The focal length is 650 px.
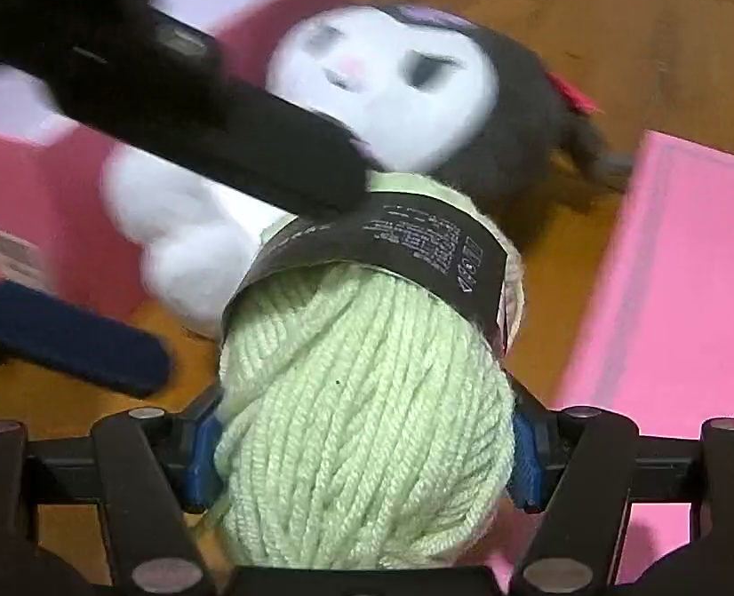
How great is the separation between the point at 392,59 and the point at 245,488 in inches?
8.34

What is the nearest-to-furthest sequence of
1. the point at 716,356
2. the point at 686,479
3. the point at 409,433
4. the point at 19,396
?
1. the point at 686,479
2. the point at 409,433
3. the point at 716,356
4. the point at 19,396

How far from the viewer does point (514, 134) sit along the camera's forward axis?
0.272m

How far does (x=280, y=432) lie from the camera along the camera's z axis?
10.7 cm

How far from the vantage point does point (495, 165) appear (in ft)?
0.892

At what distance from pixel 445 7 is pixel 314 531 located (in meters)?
0.587

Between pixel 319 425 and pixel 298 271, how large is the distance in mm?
32

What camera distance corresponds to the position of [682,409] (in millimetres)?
188

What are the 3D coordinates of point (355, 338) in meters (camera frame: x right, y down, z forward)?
(-0.002, 0.007, 0.116)

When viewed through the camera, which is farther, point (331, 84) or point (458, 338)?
point (331, 84)

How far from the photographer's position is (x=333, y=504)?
102 millimetres

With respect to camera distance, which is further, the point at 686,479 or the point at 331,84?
the point at 331,84

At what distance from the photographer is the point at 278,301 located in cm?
12.4

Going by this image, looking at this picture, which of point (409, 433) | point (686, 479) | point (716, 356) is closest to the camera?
point (686, 479)

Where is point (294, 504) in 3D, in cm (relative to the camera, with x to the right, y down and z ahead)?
(-1.1, 3.3, 10.1)

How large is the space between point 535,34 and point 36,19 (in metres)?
0.543

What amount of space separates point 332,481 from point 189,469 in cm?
2.3

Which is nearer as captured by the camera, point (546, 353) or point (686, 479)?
point (686, 479)

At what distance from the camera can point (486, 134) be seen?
10.50 inches

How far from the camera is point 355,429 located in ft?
0.353

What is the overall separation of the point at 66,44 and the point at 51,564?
0.067 metres

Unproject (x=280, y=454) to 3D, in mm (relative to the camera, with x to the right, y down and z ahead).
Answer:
(-14, 26, 105)

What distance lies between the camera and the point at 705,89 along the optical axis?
1.548ft
